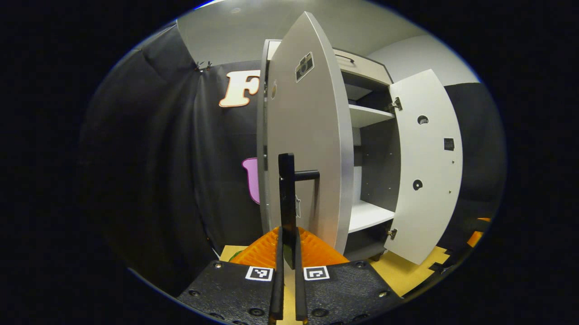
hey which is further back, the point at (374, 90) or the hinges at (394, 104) The point at (374, 90).
